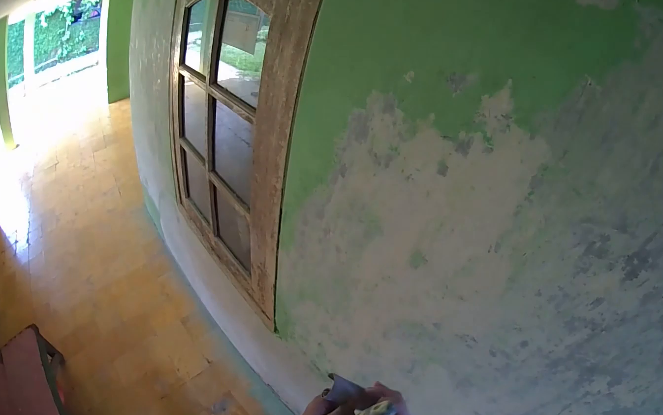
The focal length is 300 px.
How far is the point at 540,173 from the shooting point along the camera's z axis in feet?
0.85

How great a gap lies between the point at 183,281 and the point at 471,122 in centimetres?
225.3

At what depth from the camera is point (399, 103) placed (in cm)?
36.0

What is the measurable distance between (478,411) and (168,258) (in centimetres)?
239.2

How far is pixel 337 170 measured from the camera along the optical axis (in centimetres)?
48.4

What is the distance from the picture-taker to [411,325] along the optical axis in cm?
48.2

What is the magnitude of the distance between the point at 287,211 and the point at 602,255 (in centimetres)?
56.5

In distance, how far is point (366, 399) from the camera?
383 mm

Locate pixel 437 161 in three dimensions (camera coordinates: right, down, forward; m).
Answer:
(0.126, -0.058, 0.349)

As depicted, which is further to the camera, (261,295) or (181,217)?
(181,217)

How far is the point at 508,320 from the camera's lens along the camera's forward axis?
0.34m

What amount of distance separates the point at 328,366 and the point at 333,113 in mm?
682

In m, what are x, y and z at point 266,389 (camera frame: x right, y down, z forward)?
(-0.423, 1.047, 1.526)

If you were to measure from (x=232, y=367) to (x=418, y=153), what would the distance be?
1.79 metres

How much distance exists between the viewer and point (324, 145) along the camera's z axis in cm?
48.7

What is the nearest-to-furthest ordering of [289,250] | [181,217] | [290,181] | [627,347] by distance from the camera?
1. [627,347]
2. [290,181]
3. [289,250]
4. [181,217]

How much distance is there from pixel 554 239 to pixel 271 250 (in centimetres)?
64.0

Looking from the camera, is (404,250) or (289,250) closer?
(404,250)

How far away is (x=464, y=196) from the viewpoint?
0.34m

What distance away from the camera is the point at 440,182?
35.5 centimetres

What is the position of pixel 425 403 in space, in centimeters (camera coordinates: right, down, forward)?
(19.7, 43.1, 54.2)

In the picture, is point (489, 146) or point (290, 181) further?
point (290, 181)

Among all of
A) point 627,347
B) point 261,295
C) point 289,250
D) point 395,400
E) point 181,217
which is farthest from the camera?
point 181,217
